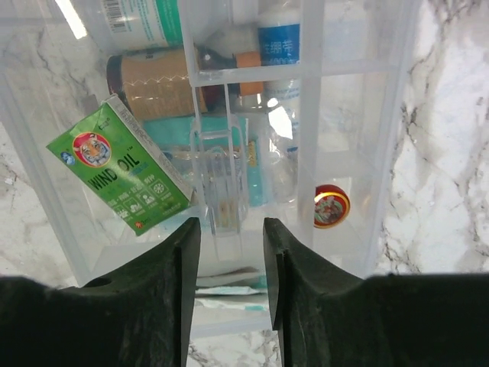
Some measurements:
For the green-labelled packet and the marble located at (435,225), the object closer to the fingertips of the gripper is the green-labelled packet.
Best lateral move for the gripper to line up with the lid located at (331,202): right.
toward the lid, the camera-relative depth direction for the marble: closer
